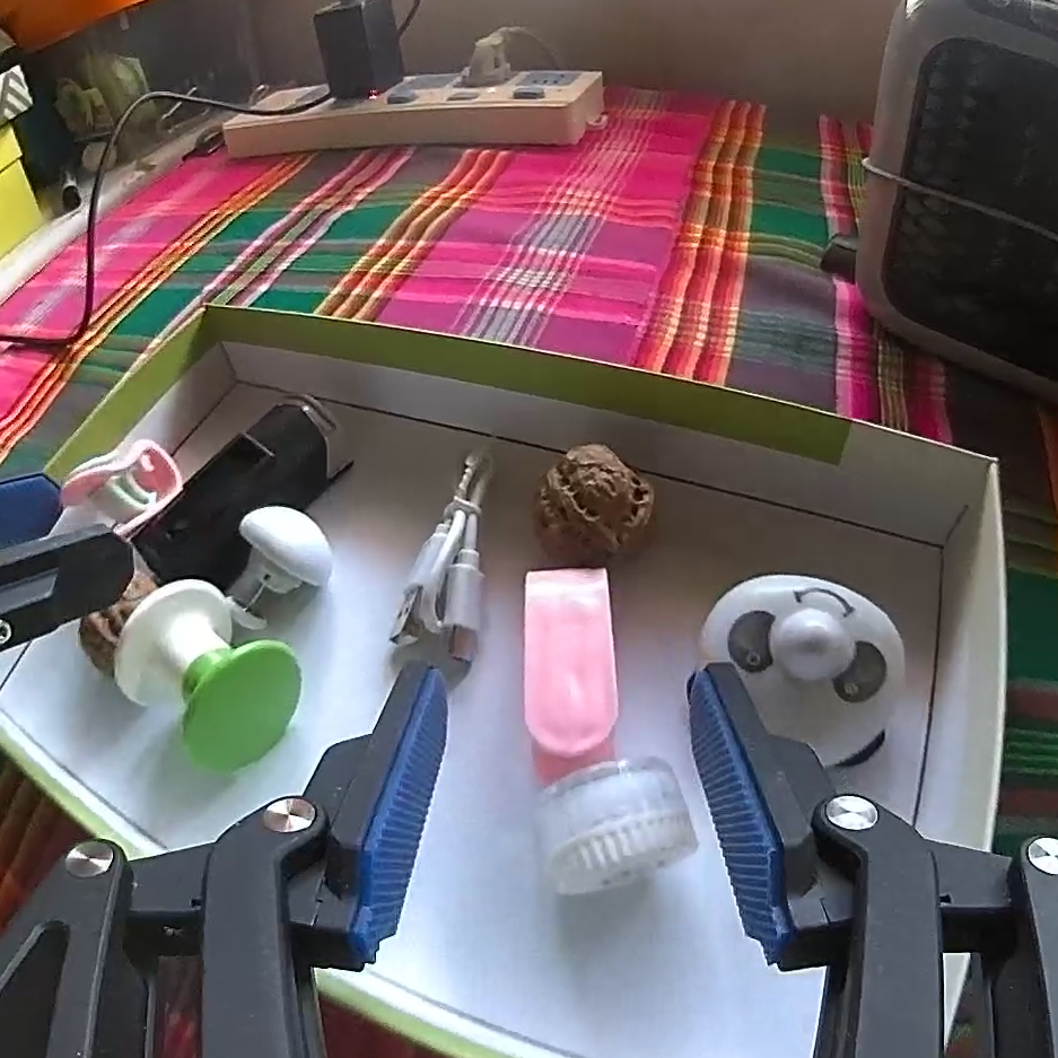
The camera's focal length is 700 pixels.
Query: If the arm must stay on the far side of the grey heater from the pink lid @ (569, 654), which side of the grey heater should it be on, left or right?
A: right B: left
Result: A: right
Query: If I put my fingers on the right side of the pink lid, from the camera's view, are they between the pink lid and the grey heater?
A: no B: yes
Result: B: yes
